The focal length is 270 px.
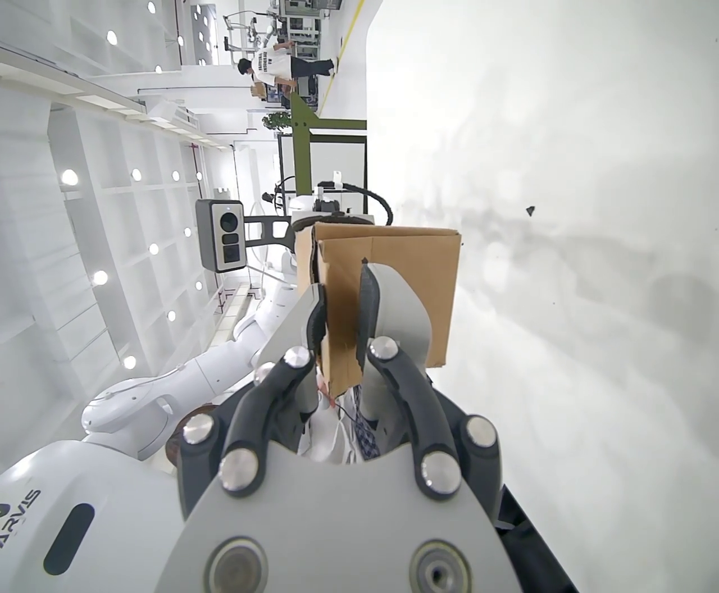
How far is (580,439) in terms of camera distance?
0.580ft

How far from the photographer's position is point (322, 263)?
0.134 metres

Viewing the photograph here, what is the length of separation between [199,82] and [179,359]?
4844mm

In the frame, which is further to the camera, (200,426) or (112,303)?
(112,303)

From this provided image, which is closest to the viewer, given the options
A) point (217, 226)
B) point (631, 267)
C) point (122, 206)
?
point (631, 267)

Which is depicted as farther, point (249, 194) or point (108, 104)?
point (249, 194)

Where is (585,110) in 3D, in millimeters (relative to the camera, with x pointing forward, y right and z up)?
(153, 140, 106)

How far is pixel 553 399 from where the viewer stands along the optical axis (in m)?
0.199

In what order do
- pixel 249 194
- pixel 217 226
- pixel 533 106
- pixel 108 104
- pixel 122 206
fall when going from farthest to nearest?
pixel 249 194
pixel 122 206
pixel 108 104
pixel 217 226
pixel 533 106

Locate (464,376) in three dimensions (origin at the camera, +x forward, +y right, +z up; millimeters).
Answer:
(324, 131, -115)

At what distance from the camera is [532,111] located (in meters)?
0.190

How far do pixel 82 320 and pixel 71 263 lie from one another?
810 millimetres

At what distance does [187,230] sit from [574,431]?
6.769 metres

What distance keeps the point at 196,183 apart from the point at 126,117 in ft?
6.684

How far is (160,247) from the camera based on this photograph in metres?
4.849

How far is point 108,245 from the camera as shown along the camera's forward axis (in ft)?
12.467

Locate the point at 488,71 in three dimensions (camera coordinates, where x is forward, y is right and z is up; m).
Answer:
(0.226, 0.116, 0.190)

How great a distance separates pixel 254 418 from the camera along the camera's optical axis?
62mm

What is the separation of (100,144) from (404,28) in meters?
5.410

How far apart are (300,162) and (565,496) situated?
2.848ft

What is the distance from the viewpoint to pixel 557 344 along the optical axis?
0.629ft

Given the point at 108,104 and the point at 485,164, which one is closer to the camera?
the point at 485,164

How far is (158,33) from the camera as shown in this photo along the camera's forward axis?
166.17 inches
